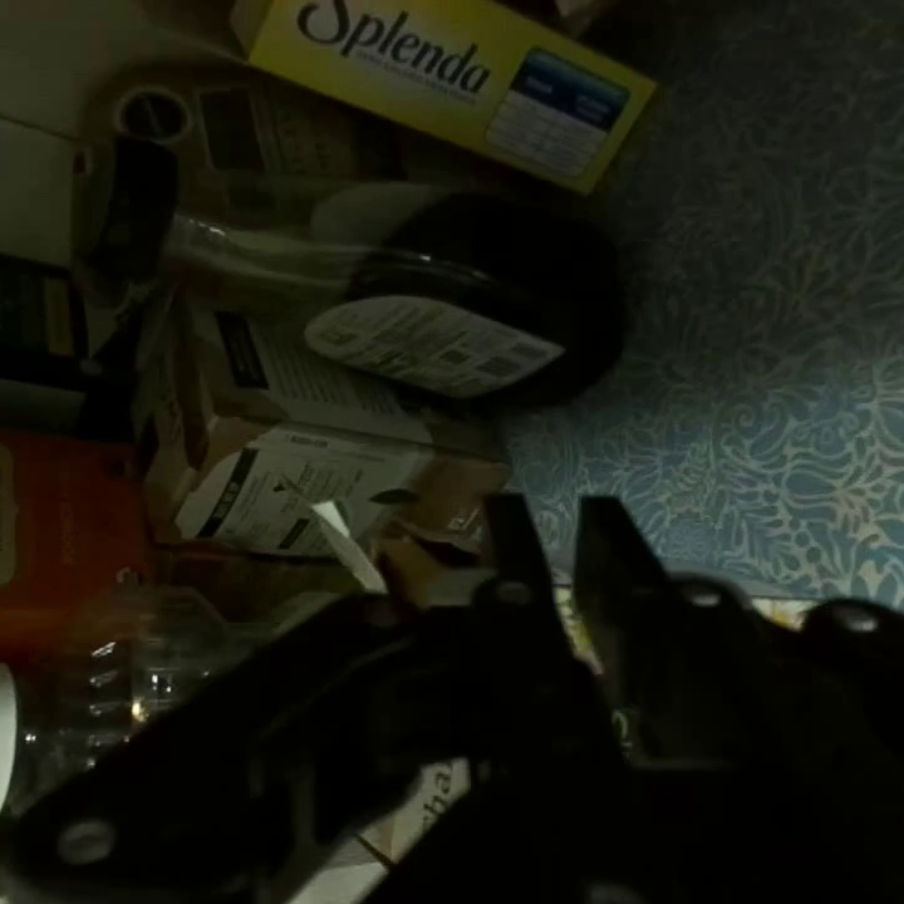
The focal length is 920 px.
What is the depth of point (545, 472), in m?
0.362
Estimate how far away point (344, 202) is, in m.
0.295
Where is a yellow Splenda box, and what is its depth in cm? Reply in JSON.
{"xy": [456, 67], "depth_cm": 30.8}
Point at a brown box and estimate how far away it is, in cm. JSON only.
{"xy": [278, 431], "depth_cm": 32.2}
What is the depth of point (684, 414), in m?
0.308
